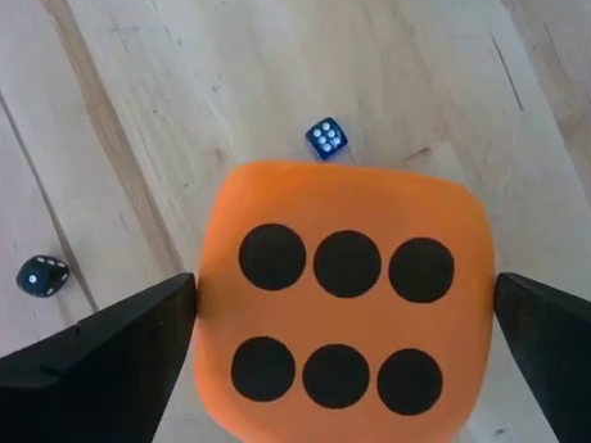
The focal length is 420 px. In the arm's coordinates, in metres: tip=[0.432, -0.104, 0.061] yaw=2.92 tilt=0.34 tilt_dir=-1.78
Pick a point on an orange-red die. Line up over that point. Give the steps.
Orange-red die: pixel (346, 322)
Where the gripper would land: (349, 288)
Error right in the picture ~ -0.001 m
Error up in the picture ~ -0.008 m
Picture right, in the arm's axes = (cos(yaw), sin(yaw)) = (cos(2.92), sin(2.92)) = (-0.976, 0.220)
Picture up, in the arm's axes = (-sin(yaw), cos(yaw)) = (-0.220, -0.976)
Move = error right * picture right + error up * picture up = -0.001 * (-0.976, 0.220) + (-0.008) * (-0.220, -0.976) = (0.003, 0.008) m
New position = tip + move = (0.432, -0.104) + (0.003, 0.008) = (0.435, -0.096) m
Distance to move = sqrt(0.003**2 + 0.008**2) = 0.009 m
Lined up to begin with (within 0.02 m)? 0.009 < 0.02, so yes
